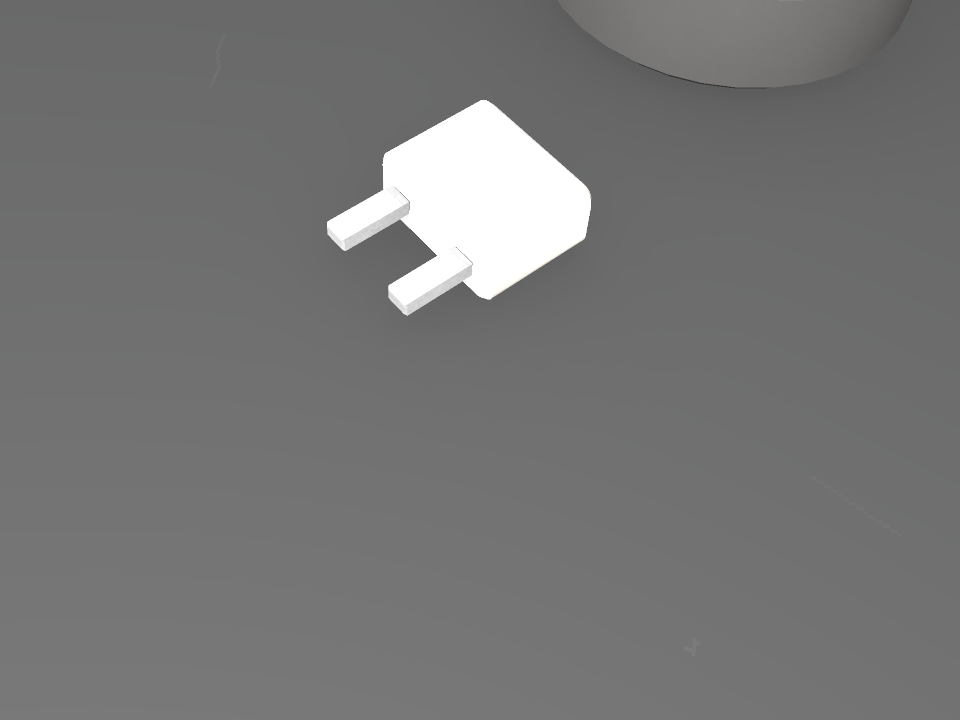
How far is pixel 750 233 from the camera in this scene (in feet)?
0.923

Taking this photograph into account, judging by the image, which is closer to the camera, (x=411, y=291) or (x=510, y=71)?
(x=411, y=291)

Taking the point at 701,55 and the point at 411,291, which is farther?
the point at 701,55

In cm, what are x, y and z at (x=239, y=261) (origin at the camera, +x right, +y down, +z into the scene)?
(-5.3, -2.2, 27.0)

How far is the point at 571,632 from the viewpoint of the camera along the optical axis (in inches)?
8.85

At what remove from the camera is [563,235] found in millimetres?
266

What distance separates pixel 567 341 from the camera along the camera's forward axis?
26.2 cm

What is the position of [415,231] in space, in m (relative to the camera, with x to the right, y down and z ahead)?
(-0.015, -0.029, 0.275)

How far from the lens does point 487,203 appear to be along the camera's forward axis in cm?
25.9

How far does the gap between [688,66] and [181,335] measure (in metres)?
0.140

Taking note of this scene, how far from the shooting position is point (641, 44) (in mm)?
301

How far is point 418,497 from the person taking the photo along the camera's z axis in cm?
23.9

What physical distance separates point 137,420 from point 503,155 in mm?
96

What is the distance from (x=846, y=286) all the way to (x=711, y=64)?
0.066 metres

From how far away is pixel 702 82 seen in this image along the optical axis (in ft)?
0.994

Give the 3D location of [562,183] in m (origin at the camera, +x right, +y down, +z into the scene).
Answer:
(0.018, -0.038, 0.263)

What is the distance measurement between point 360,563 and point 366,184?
0.096 meters

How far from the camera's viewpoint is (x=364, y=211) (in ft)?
0.871

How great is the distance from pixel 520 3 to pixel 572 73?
29 mm

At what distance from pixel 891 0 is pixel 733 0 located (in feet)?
0.144
